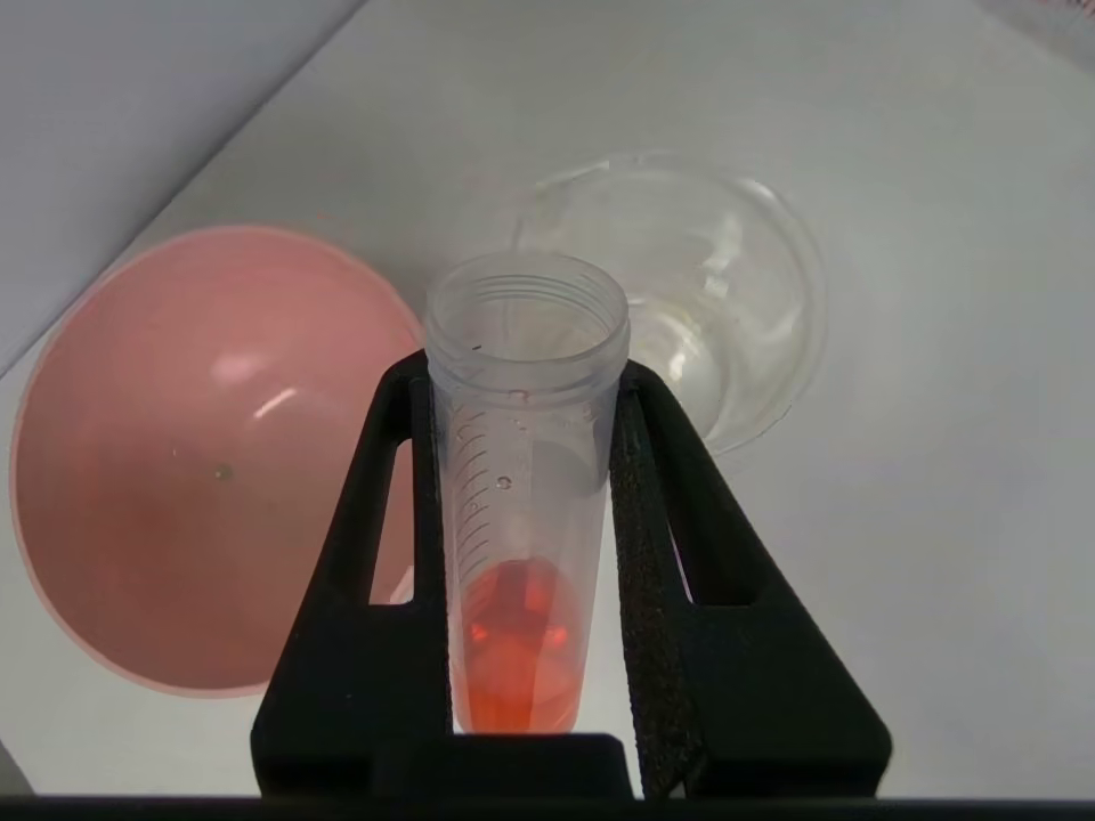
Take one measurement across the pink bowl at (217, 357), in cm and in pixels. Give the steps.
Real size ~ 14.7 cm
Opposite edges: (92, 654), (284, 232)
Size in the image = sqrt((284 - 92)**2 + (654 - 232)**2) = 464 px
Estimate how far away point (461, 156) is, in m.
0.317
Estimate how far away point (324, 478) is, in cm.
29.5
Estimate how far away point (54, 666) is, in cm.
31.7
